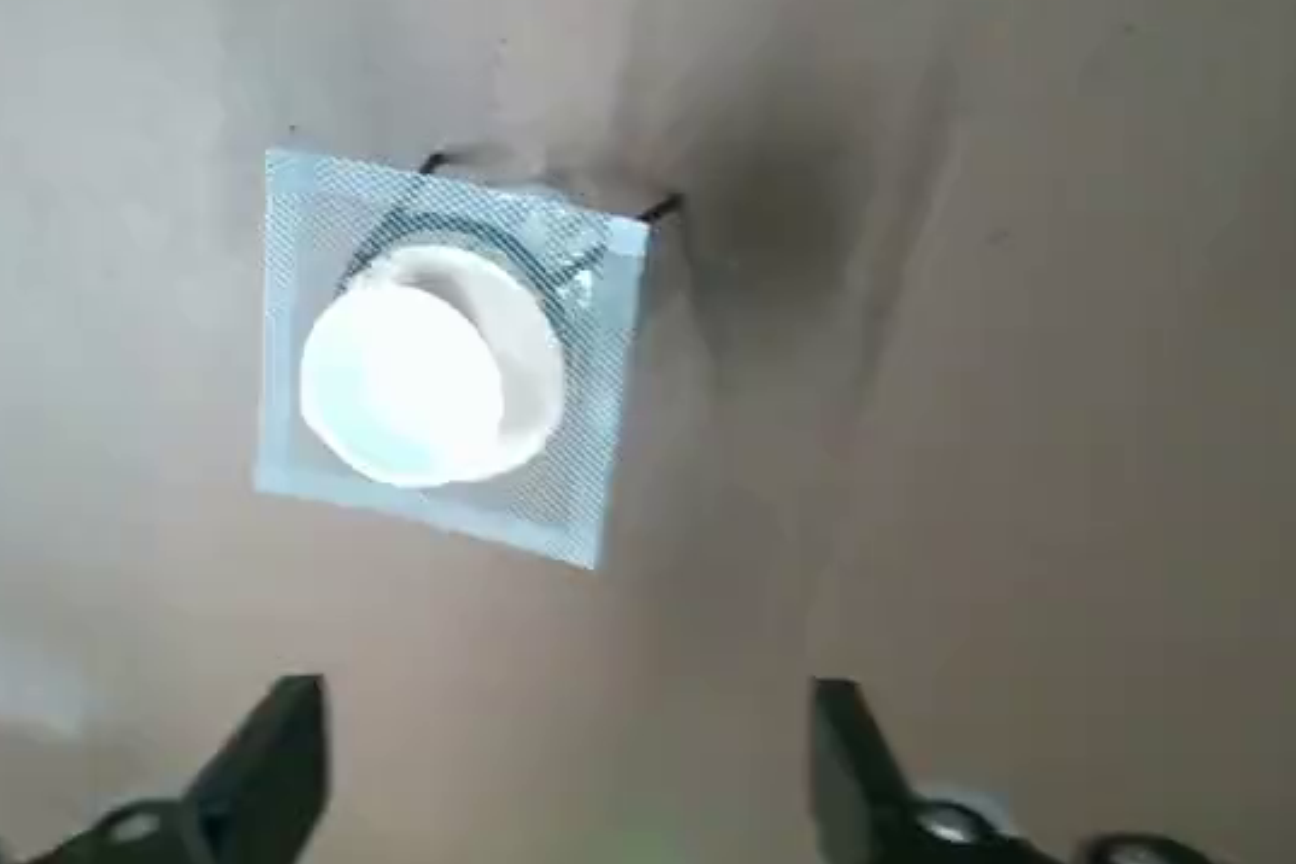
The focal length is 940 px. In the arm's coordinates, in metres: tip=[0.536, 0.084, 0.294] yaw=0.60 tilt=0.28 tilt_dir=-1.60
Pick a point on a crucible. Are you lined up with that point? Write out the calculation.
Crucible: at (433, 380)
Spot straight below the gripper: (712, 283)
Offset right in the image: about -0.080 m
Offset up in the image: about -0.001 m
Image right, in the arm's axes = (cos(yaw), sin(yaw)) = (cos(0.60), sin(0.60)) = (0.825, 0.565)
Image up, in the arm's axes = (-sin(yaw), cos(yaw)) = (-0.565, 0.825)
Move = offset right * image right + offset up * image up = -0.080 * (0.825, 0.565) + (-0.001) * (-0.565, 0.825) = (-0.065, -0.046) m
Goal = tip + move = (0.536, 0.084) + (-0.065, -0.046) = (0.471, 0.038) m
Length of the move = sqrt((-0.065)^2 + (-0.046)^2) = 0.080 m
Lined up (within 0.02 m)? 0.080 >= 0.02, so no
